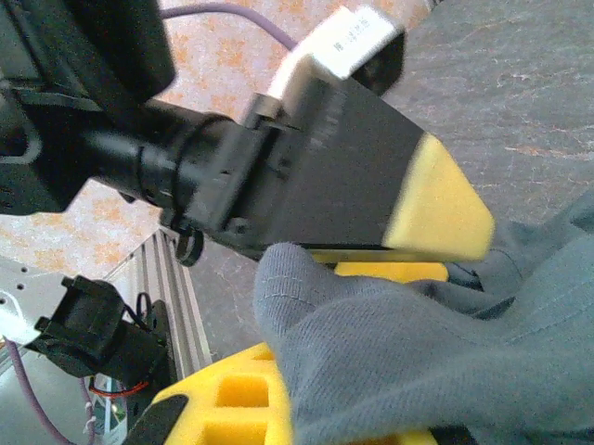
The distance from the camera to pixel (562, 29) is 16.9 inches.
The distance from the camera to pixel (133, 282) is 25.1 inches.
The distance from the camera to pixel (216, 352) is 16.3 inches.
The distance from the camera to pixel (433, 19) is 24.8 inches.
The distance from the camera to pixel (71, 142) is 7.2 inches.
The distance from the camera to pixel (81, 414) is 19.1 inches.
